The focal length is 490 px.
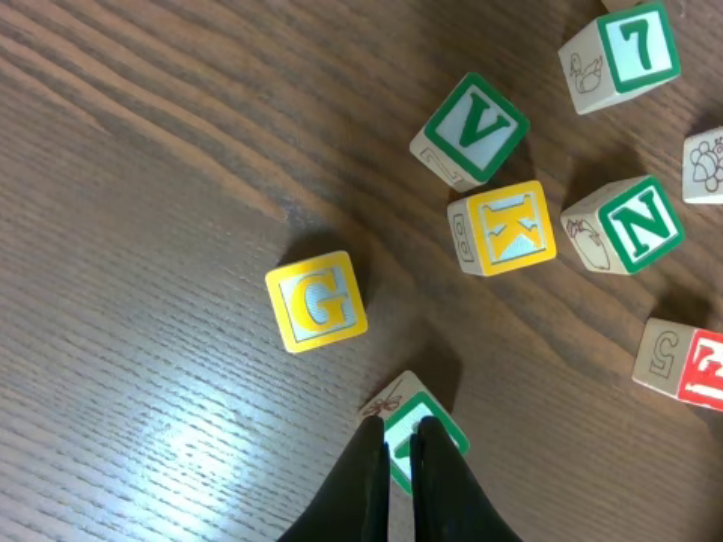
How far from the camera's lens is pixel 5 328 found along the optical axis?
19.5 cm

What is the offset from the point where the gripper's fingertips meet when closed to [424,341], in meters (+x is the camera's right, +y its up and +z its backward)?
(0.021, 0.004, -0.112)

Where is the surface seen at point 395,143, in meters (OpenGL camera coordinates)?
(0.014, 0.053, -0.203)

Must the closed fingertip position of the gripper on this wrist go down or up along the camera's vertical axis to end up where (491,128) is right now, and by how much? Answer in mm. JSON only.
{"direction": "up", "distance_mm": 86}

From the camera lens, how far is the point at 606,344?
21.4cm

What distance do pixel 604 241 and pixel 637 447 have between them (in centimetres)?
10.5

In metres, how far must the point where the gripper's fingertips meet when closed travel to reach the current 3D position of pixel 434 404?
0.09

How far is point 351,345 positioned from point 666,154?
0.17 meters

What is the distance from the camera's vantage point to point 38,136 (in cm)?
19.3

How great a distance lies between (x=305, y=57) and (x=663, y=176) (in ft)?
0.55

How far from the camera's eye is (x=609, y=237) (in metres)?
0.18

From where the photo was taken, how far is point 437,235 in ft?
0.68

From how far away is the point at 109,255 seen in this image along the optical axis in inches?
7.75

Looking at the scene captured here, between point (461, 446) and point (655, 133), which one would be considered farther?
point (655, 133)

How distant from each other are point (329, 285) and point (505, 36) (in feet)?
0.43

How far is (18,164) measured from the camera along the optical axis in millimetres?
193

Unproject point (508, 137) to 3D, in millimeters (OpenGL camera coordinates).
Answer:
(54, 49, -175)

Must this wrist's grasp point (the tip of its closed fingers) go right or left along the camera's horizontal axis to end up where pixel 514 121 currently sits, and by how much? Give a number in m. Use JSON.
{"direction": "right", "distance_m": 0.050}

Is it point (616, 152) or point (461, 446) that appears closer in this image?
point (461, 446)

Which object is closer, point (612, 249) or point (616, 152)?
point (612, 249)

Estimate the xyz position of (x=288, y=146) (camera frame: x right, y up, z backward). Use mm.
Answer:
(-29, 50, -200)

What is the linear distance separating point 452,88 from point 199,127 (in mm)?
104

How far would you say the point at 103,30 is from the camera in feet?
0.63

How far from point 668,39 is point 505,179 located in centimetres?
8.0

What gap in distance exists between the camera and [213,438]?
0.666 feet
